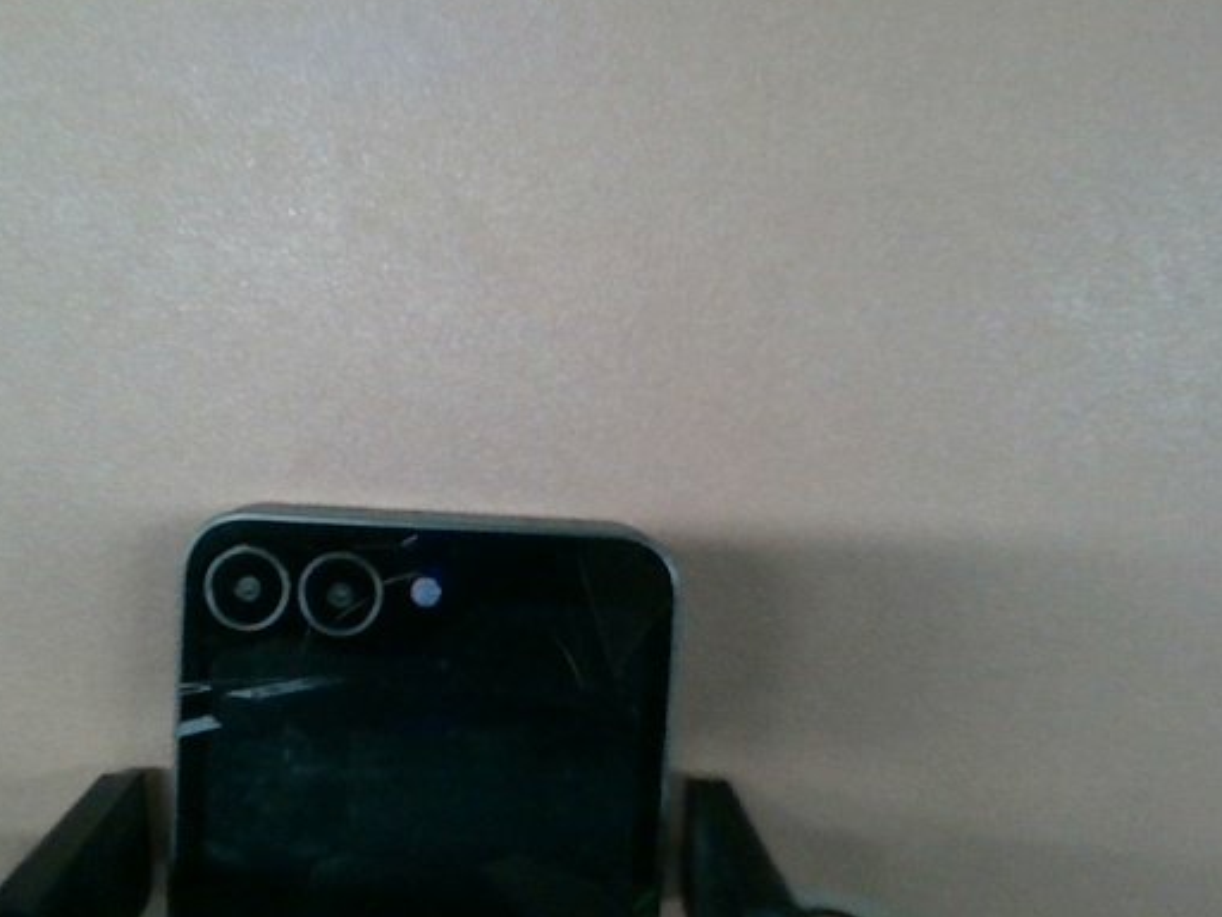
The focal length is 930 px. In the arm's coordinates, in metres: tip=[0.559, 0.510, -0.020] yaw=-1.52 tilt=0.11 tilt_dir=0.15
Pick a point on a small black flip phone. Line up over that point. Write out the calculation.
Small black flip phone: pixel (421, 774)
Spot straight below the gripper: (425, 803)
Gap right in the image ≈ 0.002 m
Gap up in the image ≈ 0.016 m
Image right, in the arm's axes = (cos(yaw), sin(yaw)) = (cos(-1.52), sin(-1.52)) = (0.051, -0.999)
Image up, in the arm's axes = (-sin(yaw), cos(yaw)) = (0.999, 0.051)
Move = gap right · image right + gap up · image up = 0.002 · (0.051, -0.999) + 0.016 · (0.999, 0.051) = (0.016, -0.001) m
Goal = tip + move = (0.559, 0.510) + (0.016, -0.001) = (0.575, 0.509) m
Distance to move = √(0.016² + (-0.001)²) = 0.016 m
Lined up to begin with (within 0.02 m)? 0.016 < 0.02, so yes
